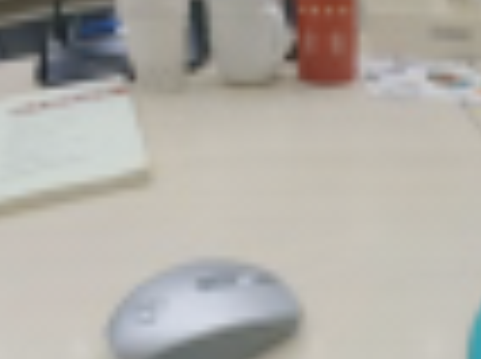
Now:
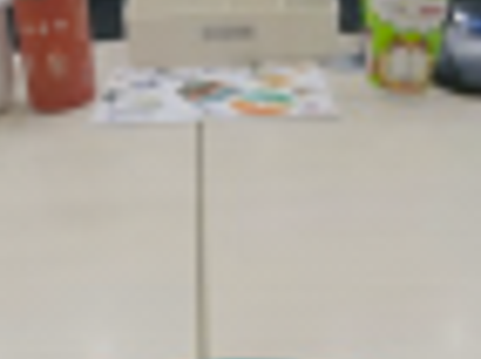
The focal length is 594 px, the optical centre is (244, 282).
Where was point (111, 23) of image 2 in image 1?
hidden
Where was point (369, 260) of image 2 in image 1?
out of view
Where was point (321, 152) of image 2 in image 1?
out of view
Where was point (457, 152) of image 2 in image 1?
out of view
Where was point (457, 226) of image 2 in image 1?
out of view
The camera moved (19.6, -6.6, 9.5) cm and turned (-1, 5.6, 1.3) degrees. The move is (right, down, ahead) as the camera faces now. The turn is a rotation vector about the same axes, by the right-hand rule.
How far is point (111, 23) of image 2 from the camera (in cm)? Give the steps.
Same point in image 1: hidden, so can't triangulate
Depth by eye ≈ 167.0 cm
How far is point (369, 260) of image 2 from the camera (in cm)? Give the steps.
Same point in image 1: out of view, so can't triangulate
Depth by eye ≈ 32.9 cm
